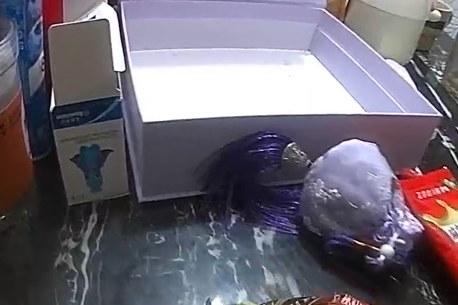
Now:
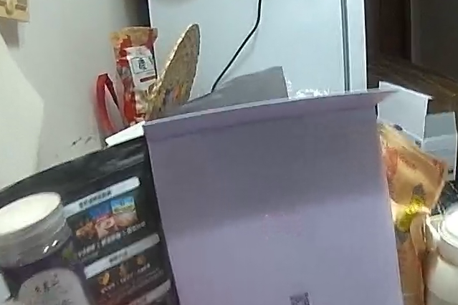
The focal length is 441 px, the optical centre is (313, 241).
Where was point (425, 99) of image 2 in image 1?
out of view
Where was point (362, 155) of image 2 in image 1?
out of view
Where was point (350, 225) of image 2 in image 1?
out of view
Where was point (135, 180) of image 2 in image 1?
out of view
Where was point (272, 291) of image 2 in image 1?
out of view
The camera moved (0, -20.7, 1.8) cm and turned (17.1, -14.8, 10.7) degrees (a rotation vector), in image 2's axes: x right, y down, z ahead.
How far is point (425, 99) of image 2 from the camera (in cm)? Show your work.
In image 1: out of view, so can't triangulate
Estimated depth ≈ 81.0 cm
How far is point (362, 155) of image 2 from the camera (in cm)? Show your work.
In image 1: out of view, so can't triangulate
Estimated depth ≈ 42.7 cm
